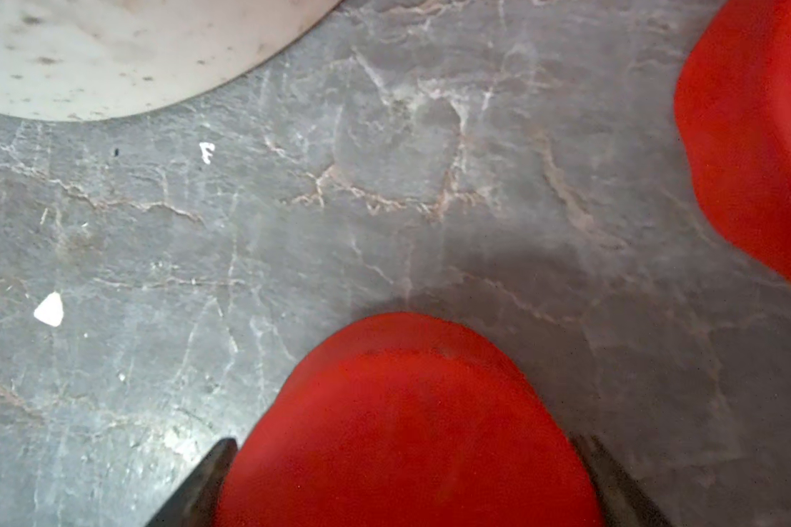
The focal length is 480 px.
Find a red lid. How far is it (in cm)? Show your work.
Location: (409, 504)
Opposite edges: (229, 473), (586, 473)
Span in the image = 586 − 229 = 357 px
True span ≈ 5.6 cm
Distance = focal length × true span / span in the image = 480 × 5.6 / 357 = 7.5 cm
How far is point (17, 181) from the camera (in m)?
0.14
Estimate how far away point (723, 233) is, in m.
0.10
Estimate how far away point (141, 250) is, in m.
0.13
